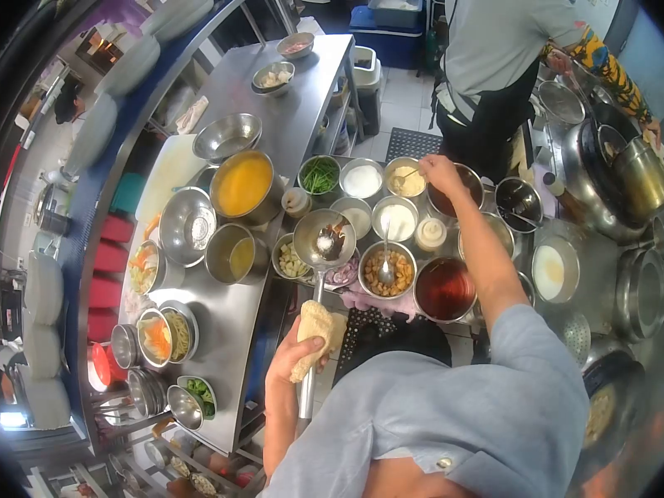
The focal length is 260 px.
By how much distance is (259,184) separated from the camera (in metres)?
0.637

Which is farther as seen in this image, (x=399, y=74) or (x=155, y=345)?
(x=399, y=74)

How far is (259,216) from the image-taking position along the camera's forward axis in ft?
2.236

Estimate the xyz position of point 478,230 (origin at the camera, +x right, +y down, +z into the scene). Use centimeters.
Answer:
(26.1, -3.3, 40.0)

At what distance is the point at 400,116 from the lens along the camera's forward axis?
1.559m

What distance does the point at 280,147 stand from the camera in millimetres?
801

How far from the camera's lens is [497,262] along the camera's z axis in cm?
36.0

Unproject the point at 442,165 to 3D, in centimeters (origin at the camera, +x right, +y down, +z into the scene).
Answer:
(23.7, -18.0, 49.1)

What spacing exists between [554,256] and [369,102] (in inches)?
46.57

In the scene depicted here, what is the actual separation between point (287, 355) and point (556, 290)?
0.709m

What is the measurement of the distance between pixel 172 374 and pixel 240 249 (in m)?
0.484

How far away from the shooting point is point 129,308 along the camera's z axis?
0.738 meters

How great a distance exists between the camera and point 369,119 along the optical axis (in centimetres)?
136.9

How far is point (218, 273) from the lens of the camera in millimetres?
647

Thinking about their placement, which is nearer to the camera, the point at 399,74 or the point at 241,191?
the point at 241,191

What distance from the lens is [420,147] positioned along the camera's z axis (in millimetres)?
1457

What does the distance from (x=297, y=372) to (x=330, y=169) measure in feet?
1.837

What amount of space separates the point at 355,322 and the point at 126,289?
1.145 meters

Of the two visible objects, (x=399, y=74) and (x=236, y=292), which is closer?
(x=236, y=292)

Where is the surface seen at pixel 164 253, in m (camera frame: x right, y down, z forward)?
(-0.504, 0.011, 0.647)

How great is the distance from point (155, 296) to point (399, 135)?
1619 mm
